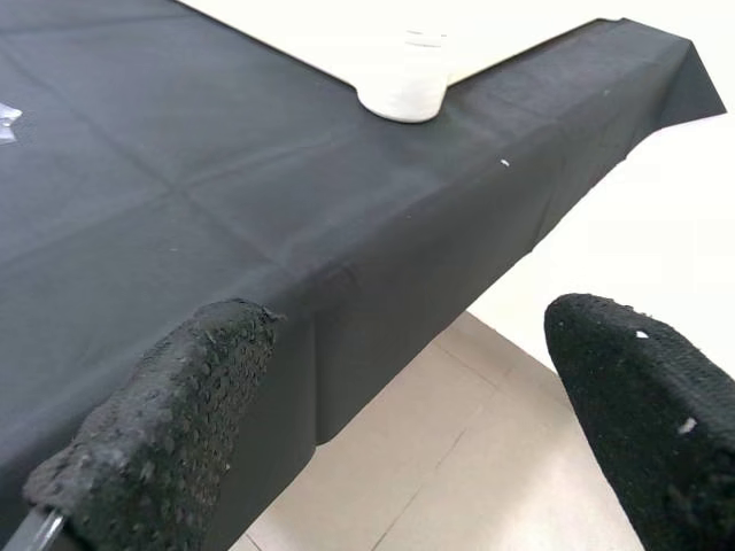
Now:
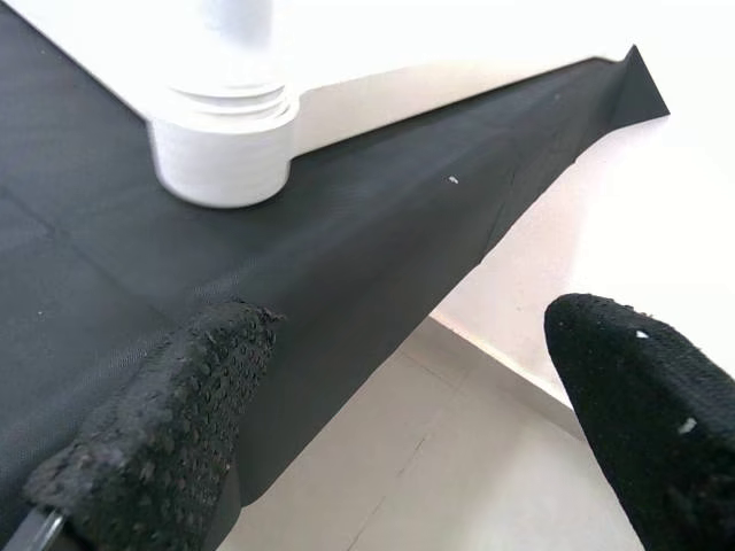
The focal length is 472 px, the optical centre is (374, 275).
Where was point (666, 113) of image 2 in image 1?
[722, 111]
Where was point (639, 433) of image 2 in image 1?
on the gripper
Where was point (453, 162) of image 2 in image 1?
[505, 148]
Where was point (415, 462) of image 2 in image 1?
[453, 455]
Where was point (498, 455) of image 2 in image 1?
[537, 454]
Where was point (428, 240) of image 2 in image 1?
[482, 218]
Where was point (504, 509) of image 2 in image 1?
[542, 507]
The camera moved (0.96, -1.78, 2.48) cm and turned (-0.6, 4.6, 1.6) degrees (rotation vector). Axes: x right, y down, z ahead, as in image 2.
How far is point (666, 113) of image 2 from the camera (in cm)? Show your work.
Match in image 1: (722, 111)
Lens distortion: small
Corrected for the turn = (722, 111) rotated by (0.6, -4.6, -1.6) degrees = (663, 106)
Disparity in y = 106 - 113 = -7 px, too small to triangulate
Depth ≈ 61.5 cm
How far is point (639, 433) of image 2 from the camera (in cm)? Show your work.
Match in image 1: it moves with the camera, so can't triangulate
Depth ≈ 7.1 cm
